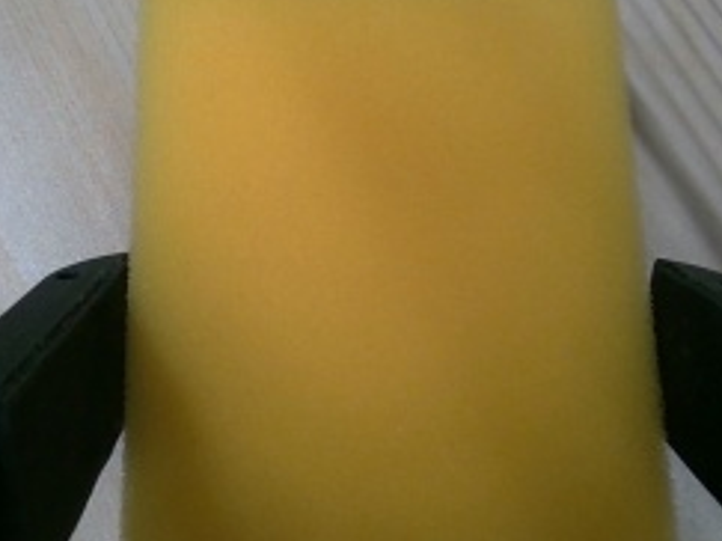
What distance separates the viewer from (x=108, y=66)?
120mm

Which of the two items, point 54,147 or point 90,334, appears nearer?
point 90,334

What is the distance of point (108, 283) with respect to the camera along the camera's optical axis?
0.268ft

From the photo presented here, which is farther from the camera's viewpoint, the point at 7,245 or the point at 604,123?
the point at 7,245

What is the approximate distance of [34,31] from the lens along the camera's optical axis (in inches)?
4.72

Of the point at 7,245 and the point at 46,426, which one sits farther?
the point at 7,245

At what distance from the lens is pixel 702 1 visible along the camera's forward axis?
12.8 cm

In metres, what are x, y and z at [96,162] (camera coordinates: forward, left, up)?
(0.117, 0.050, 0.020)

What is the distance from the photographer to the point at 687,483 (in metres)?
0.115

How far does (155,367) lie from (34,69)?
7.3cm

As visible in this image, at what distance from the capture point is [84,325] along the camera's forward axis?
0.074 metres

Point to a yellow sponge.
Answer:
(384, 274)

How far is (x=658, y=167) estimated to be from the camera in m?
0.123

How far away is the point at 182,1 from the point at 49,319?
47mm

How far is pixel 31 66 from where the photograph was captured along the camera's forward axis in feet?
0.391

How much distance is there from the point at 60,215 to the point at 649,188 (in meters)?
0.109

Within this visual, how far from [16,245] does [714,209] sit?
12.9 centimetres

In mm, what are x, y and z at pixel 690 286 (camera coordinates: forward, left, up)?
(84, -42, -2)
